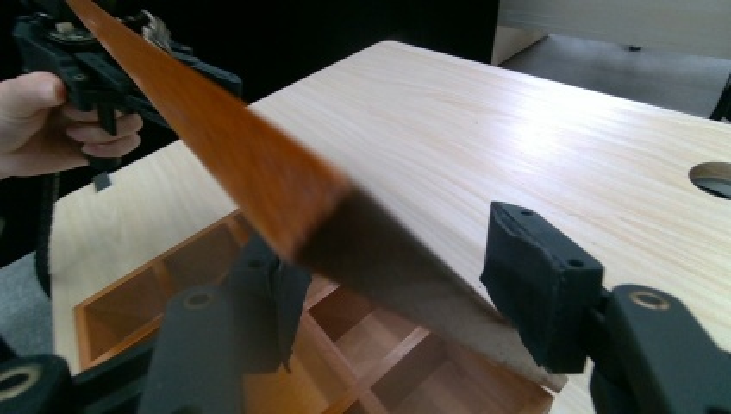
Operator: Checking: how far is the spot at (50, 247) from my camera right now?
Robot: 17.0 in
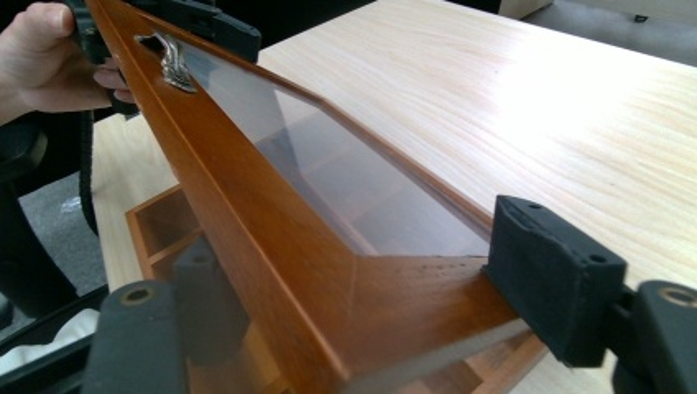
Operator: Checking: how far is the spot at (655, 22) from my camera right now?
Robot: 71.1 in
